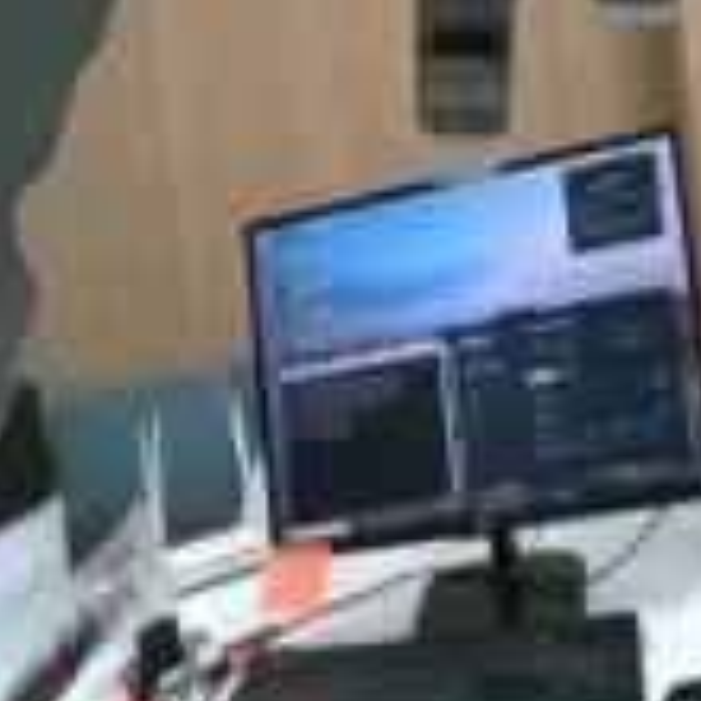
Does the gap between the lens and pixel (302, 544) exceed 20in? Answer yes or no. yes
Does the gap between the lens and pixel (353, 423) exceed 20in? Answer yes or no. yes
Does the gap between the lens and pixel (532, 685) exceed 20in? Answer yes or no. yes
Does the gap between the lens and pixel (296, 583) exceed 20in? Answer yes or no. yes
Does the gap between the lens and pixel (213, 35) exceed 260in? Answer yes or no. no
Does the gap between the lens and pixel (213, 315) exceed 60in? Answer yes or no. yes
